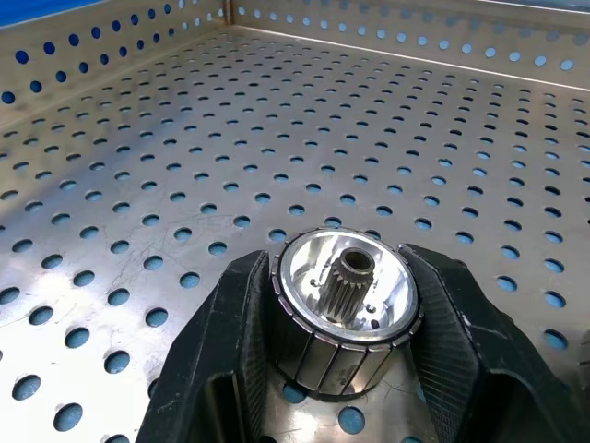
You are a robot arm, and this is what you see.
Hey, how wide's the metal roller at (345, 309) in centimeters? Round it.
3

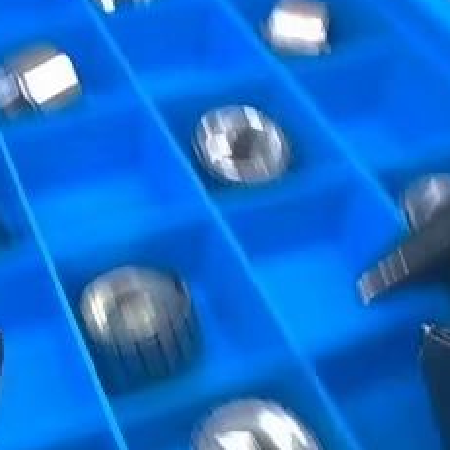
Hey, how wide's the metal rollers at (133, 322) in centimeters? Round it.
3

